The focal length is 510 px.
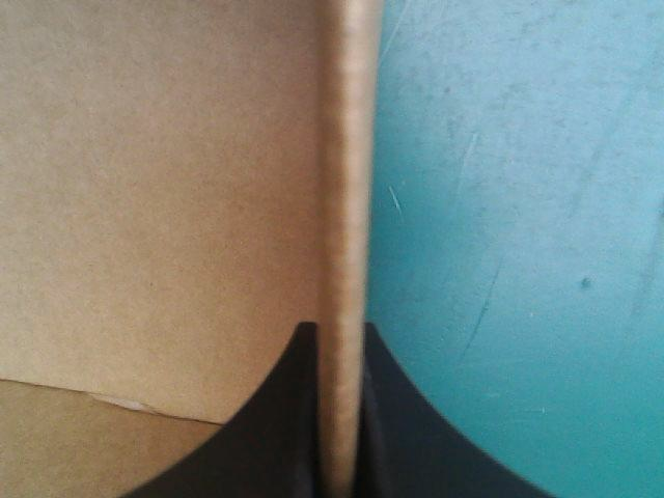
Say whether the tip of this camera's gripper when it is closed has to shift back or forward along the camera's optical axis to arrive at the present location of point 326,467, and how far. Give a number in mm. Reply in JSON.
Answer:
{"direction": "back", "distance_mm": 29}

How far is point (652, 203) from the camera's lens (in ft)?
0.60

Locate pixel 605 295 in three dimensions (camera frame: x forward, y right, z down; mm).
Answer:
(191, 102, 26)

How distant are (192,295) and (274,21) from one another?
10.3 centimetres

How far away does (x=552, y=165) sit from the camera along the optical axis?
18.3 centimetres

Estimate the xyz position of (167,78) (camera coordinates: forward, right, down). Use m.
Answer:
(0.176, -0.055, -0.050)

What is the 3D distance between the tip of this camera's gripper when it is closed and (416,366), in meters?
0.09

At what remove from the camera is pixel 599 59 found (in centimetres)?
17.4

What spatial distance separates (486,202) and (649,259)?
6.2 cm

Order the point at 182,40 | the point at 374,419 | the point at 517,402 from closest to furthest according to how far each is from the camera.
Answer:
1. the point at 374,419
2. the point at 182,40
3. the point at 517,402

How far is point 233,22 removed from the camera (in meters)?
0.17

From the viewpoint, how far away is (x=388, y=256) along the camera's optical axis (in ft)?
0.64

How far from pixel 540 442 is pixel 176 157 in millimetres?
179

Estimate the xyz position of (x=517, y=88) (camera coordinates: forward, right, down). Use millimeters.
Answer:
(178, 65, -47)

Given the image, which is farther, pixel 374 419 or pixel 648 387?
pixel 648 387

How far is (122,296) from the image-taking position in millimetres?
200

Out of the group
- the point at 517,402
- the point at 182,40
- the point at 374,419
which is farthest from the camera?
the point at 517,402

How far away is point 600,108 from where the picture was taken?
0.18 metres

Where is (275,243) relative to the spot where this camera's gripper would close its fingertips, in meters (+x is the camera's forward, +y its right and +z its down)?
(0.061, -0.021, -0.026)

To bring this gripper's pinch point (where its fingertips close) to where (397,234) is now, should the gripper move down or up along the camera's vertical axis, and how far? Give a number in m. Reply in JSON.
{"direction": "up", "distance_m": 0.028}

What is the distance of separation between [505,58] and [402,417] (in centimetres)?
13.9

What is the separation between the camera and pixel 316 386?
91mm

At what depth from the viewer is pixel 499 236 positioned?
19.0 centimetres

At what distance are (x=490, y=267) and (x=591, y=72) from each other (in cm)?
7.5

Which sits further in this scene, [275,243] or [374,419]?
[275,243]

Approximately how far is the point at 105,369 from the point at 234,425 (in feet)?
0.51
